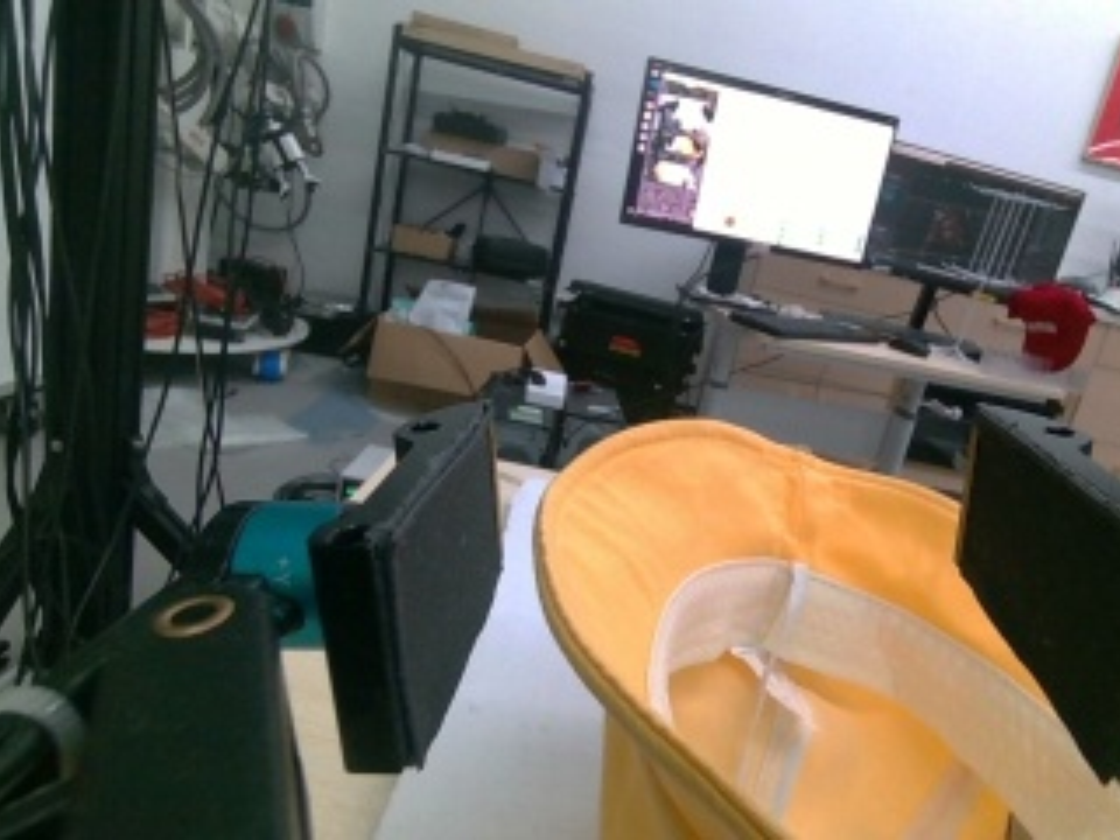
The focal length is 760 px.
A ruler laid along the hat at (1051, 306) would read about 0.193 m.
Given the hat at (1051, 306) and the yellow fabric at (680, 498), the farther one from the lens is the hat.
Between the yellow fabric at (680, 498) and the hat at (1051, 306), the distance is 1.780 m.
